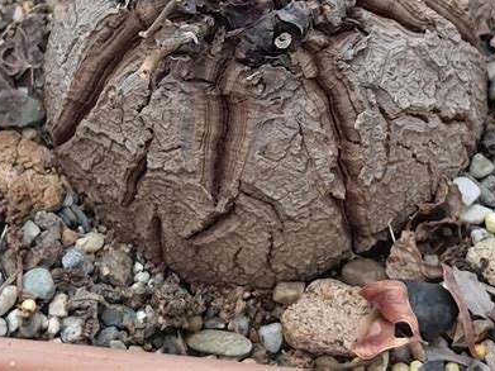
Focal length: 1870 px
depth from camera for the black pebble at column 432, row 308
A) 34cm B) 16cm C) 24cm D) 11cm

A) 34cm

